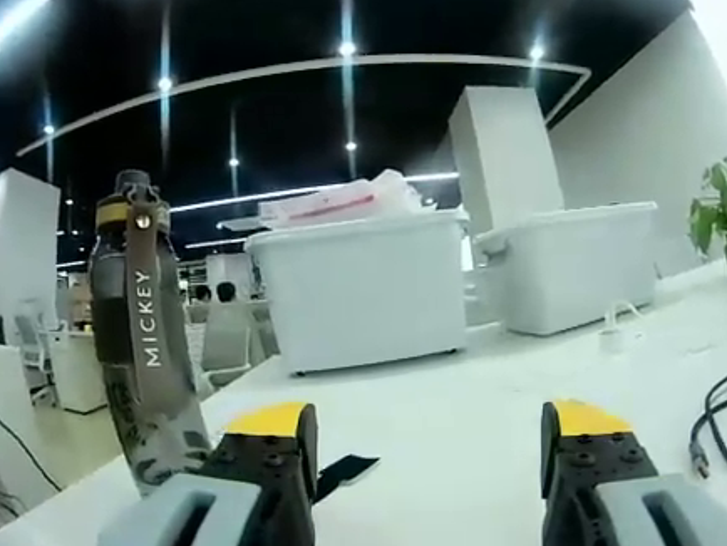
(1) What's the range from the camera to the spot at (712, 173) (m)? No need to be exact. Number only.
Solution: 0.5
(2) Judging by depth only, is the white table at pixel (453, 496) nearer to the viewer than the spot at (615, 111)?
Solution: yes
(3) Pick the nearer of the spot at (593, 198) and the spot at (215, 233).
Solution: spot at (593, 198)
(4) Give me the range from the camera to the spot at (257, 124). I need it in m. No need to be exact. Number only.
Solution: 3.7
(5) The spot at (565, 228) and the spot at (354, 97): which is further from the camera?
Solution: spot at (354, 97)
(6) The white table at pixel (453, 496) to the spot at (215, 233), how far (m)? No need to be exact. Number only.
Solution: 6.1
